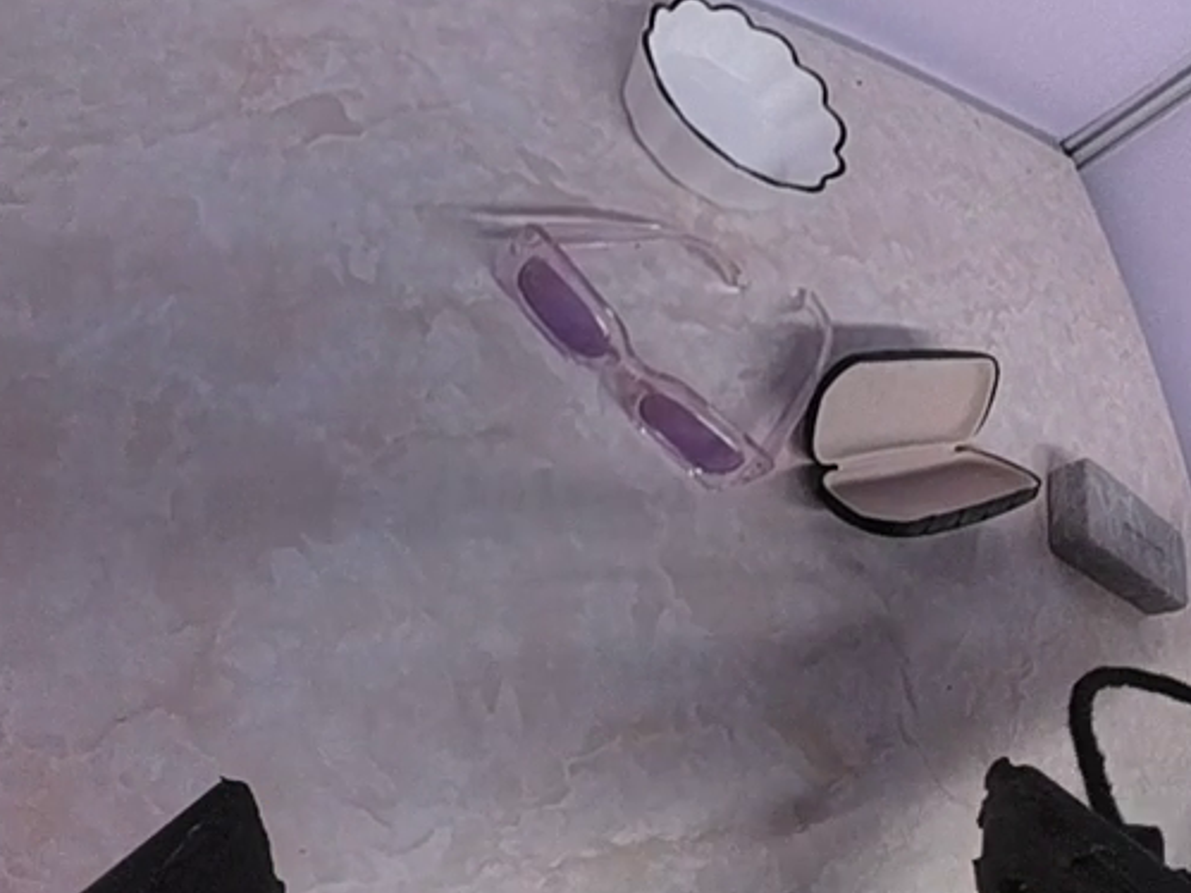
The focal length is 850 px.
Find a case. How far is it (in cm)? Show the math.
Pixel: (891, 423)
Edges: (898, 352), (939, 531)
Size in the image = √((939 - 898)² + (531 - 352)²) = 184 px
True size ≈ 9.3 cm
Distance = focal length × true size / size in the image = 850 × 9.3 / 184 = 43.0 cm
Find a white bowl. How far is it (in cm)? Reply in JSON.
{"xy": [733, 115], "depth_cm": 49.0}
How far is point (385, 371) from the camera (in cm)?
32.5
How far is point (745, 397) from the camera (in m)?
0.417
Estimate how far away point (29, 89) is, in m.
0.281
